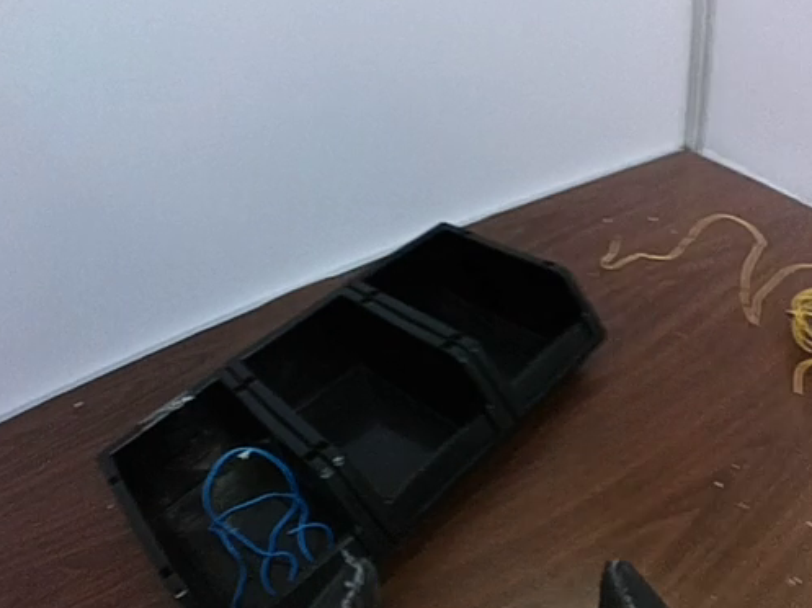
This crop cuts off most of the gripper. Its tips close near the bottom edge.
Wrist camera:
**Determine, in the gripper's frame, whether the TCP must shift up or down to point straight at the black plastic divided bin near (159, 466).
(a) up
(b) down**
(b) down

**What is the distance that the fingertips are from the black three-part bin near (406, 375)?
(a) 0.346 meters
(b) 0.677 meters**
(a) 0.346 meters

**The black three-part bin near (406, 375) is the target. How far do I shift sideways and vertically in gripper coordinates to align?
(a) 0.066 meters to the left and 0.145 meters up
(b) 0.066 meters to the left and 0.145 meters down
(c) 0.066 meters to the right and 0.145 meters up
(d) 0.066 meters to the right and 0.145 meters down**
(b) 0.066 meters to the left and 0.145 meters down

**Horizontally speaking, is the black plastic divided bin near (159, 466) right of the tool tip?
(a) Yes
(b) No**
(b) No

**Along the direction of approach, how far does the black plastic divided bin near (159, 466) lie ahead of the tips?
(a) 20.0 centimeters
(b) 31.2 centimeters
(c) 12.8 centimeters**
(a) 20.0 centimeters

